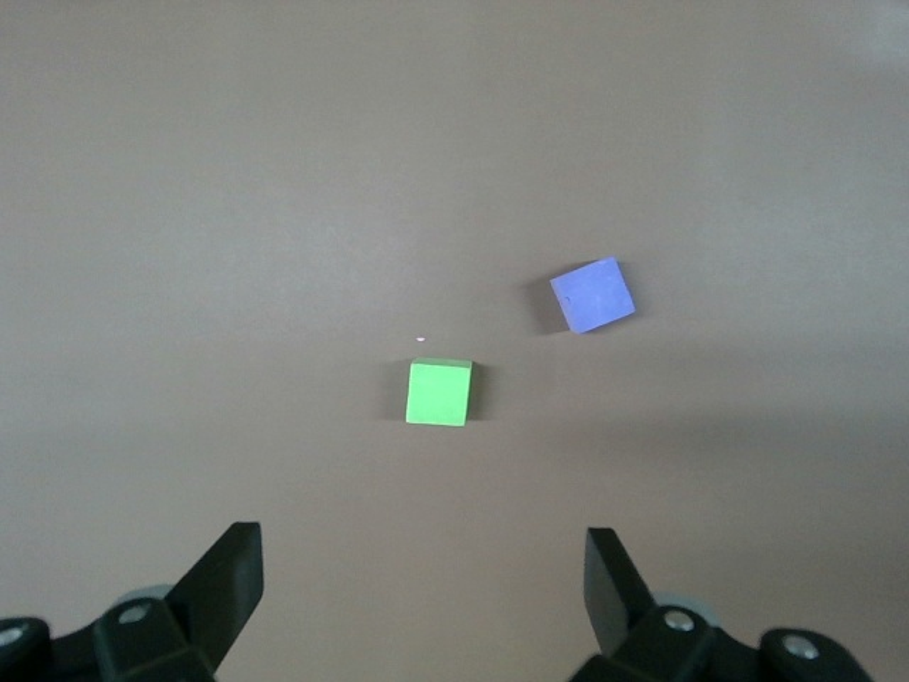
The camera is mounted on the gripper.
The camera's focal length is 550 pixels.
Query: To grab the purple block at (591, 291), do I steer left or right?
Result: That's right.
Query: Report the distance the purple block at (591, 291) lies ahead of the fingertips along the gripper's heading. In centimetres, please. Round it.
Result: It's 38 centimetres.
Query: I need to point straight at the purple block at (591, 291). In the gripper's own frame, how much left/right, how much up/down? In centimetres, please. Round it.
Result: Go 14 centimetres right and 8 centimetres up.
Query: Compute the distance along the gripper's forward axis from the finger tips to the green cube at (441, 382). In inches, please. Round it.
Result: Estimated 15 inches.
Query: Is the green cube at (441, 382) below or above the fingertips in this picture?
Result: In the picture, the green cube at (441, 382) is above the fingertips.
